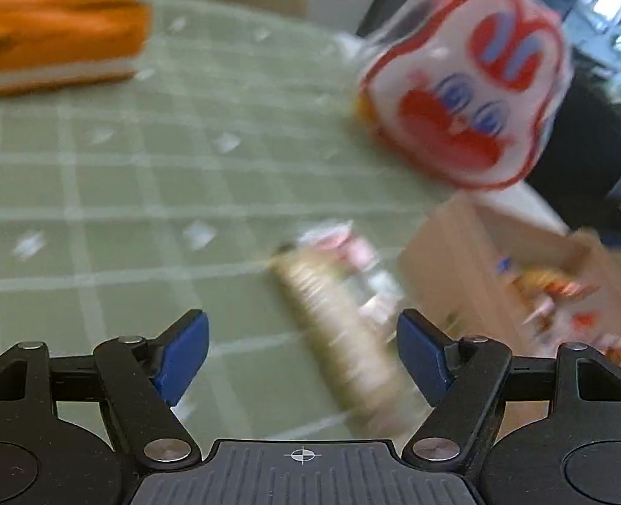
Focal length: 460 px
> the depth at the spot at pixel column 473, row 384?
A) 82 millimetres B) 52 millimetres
A)
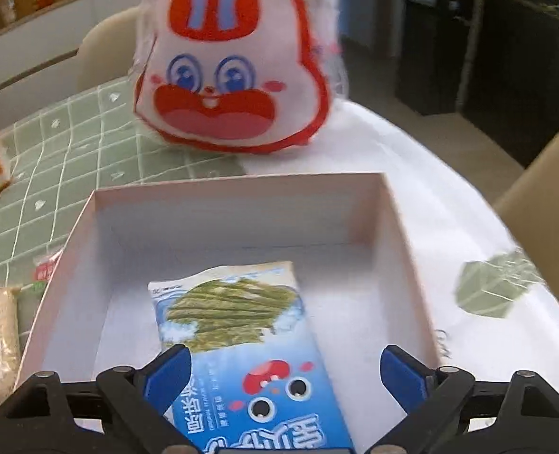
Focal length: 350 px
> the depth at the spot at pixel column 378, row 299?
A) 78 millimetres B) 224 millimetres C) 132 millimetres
B)
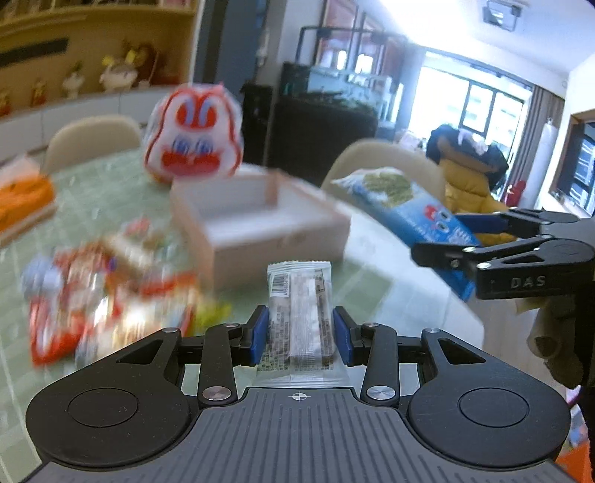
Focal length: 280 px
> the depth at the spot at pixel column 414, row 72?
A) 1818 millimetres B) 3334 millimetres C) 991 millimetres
B)
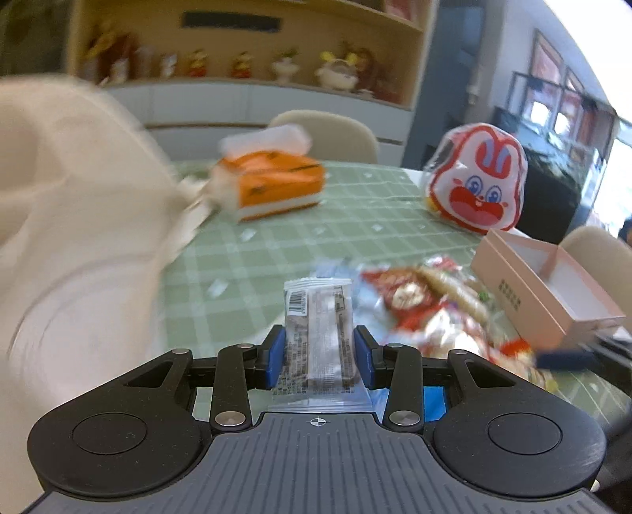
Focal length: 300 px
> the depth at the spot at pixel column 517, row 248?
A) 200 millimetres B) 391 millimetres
B)
